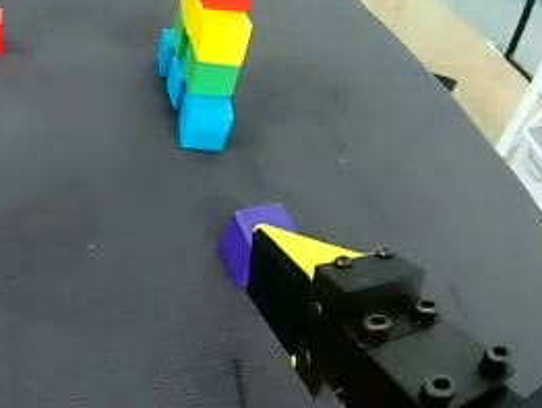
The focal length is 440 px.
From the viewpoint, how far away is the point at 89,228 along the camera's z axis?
8.81 inches

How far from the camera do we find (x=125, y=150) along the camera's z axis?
0.272 m

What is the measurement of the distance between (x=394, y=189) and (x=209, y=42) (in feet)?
0.597

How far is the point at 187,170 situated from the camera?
27.7 centimetres

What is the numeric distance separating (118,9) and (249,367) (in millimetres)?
366

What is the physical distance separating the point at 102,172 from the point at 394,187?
0.217m

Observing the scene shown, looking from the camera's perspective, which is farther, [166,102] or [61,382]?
[166,102]

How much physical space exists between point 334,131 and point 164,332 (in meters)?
0.222

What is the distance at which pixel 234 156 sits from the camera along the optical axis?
0.993 ft

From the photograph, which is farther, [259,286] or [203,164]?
[203,164]

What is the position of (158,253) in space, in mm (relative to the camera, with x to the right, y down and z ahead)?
(-59, 27, 231)

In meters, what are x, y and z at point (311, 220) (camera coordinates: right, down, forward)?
(0.027, 0.011, 0.286)

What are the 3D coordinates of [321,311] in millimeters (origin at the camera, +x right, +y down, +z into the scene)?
(11, 21, 84)

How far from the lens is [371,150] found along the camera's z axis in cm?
36.1

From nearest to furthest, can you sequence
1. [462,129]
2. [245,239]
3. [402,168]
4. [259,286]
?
[259,286] → [245,239] → [402,168] → [462,129]

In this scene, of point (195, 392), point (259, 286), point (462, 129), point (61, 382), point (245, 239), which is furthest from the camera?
point (462, 129)

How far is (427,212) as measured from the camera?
330mm

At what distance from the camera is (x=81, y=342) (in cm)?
18.3

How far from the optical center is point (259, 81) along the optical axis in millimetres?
376

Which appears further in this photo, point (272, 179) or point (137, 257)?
point (272, 179)

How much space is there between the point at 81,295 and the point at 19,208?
6.5cm

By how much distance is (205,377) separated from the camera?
19.6 cm

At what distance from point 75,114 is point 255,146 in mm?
131
